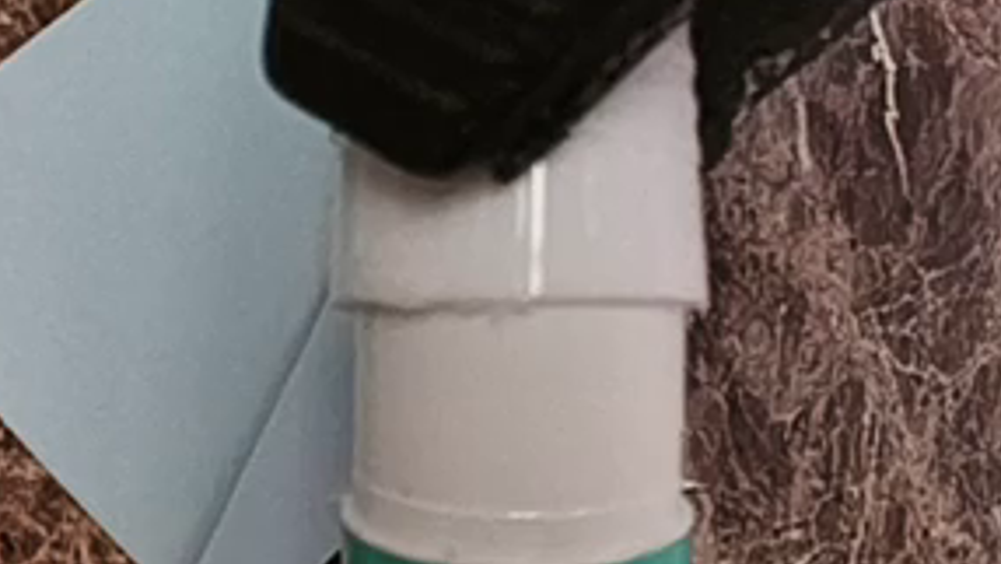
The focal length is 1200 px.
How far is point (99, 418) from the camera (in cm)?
19.9
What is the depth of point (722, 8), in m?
0.086
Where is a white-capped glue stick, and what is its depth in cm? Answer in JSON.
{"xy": [516, 520], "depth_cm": 6.6}
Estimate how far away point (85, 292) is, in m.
0.200
